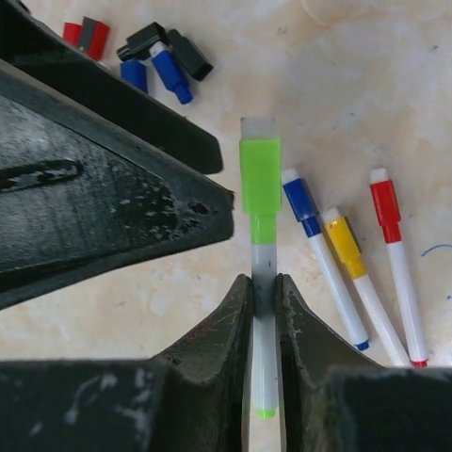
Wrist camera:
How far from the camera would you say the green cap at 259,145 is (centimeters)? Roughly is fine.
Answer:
roughly 13 cm
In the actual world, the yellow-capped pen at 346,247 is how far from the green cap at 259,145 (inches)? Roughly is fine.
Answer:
roughly 4 in
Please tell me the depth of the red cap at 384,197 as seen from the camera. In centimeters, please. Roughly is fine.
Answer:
roughly 22 cm
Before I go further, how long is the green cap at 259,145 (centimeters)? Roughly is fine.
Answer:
roughly 4 cm
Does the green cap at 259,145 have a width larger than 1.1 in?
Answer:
no
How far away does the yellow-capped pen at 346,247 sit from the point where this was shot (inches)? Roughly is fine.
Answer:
roughly 9 in
